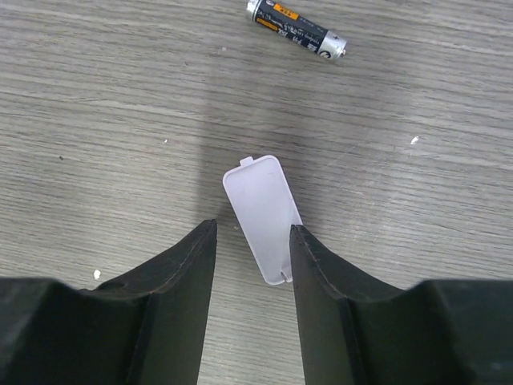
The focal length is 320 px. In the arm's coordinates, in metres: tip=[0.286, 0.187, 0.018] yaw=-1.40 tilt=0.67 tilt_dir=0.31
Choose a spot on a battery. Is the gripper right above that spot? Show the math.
Battery: pixel (269, 14)
Going straight down, the gripper lands at: (251, 230)
Offset right in the picture ≈ 0.008 m
Offset up in the picture ≈ 0.091 m
Picture right, in the arm's axes = (cos(yaw), sin(yaw)) = (cos(-1.40), sin(-1.40)) = (0.170, -0.985)
Picture up, in the arm's axes = (-sin(yaw), cos(yaw)) = (0.985, 0.170)
Move = offset right * picture right + offset up * picture up = 0.008 * (0.170, -0.985) + 0.091 * (0.985, 0.170) = (0.091, 0.008) m
New position = tip + move = (0.286, 0.187) + (0.091, 0.008) = (0.377, 0.195) m
Distance to move = sqrt(0.091^2 + 0.008^2) = 0.091 m
Lined up (within 0.02 m)? 0.091 >= 0.02, so no
